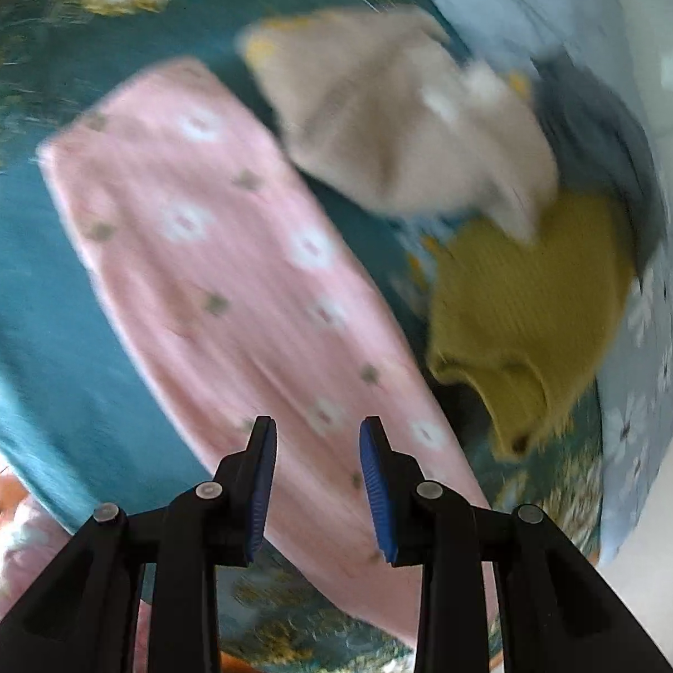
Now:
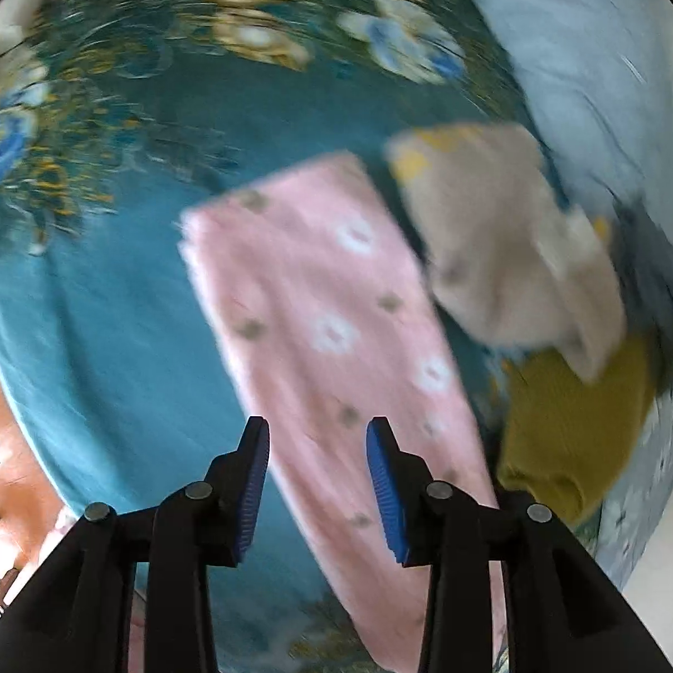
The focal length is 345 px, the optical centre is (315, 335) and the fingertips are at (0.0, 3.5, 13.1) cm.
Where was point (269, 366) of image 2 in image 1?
[121, 263]
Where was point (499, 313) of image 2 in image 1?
[392, 177]
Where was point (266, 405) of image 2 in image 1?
[122, 301]
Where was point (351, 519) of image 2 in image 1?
[239, 426]
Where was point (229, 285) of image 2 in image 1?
[79, 198]
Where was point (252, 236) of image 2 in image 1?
[97, 151]
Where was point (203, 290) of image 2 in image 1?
[60, 209]
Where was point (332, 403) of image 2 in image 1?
[194, 291]
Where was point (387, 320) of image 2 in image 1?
[246, 199]
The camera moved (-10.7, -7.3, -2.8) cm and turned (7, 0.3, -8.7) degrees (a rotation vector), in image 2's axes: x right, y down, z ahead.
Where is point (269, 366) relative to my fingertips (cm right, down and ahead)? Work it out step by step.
In image 1: (121, 263)
Lens distortion: too large to triangulate
Depth by eye ~ 26.8 cm
Right of the camera = (x - centre x) * depth / focal length = (269 - 315) * 26.8 / 345 = -3.6 cm
Down from the camera = (y - centre y) * depth / focal length = (366 - 335) * 26.8 / 345 = 2.4 cm
Offset = (right, down, depth) - fingertips = (-3.6, 2.4, 26.8) - (0.0, 3.5, 13.1) = (-3.6, -1.1, 13.7) cm
If I closed now, would that point be between the fingertips? no
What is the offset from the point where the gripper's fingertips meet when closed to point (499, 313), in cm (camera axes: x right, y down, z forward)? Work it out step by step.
In image 1: (392, 177)
Lens distortion: too large to triangulate
Depth by eye ~ 29.4 cm
Right of the camera ~ 17.5 cm
Down from the camera ~ -2.1 cm
Offset = (right, down, depth) - fingertips = (17.5, -2.1, 29.4) - (0.0, 3.5, 13.1) = (17.5, -5.6, 16.3) cm
If I closed now, would that point be between the fingertips? no
